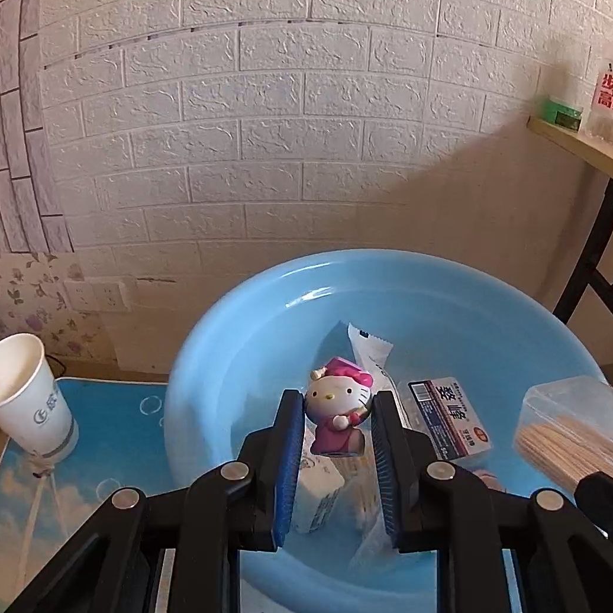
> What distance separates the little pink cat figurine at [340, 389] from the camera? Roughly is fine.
Roughly 4in.
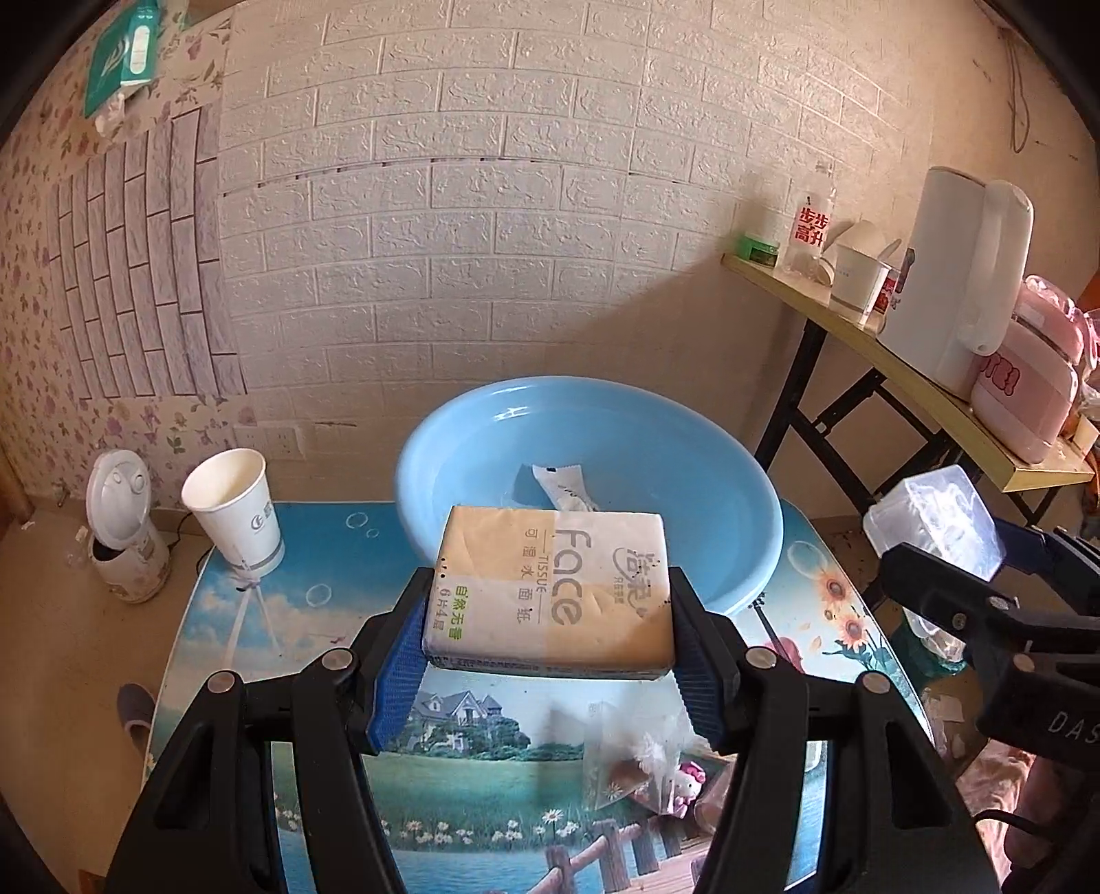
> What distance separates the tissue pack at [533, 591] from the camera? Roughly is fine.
Roughly 4in.
